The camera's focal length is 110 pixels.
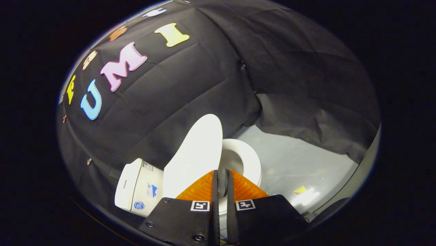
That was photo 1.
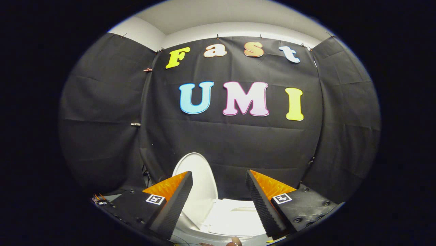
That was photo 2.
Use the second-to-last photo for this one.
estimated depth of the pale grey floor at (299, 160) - 0.619 metres
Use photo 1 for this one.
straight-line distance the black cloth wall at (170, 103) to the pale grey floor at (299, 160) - 1.091 metres
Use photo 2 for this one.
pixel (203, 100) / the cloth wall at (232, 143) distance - 0.489 metres
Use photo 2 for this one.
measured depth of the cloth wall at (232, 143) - 0.917 metres
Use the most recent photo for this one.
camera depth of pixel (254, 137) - 0.869 metres
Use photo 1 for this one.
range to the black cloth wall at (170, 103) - 0.738 metres
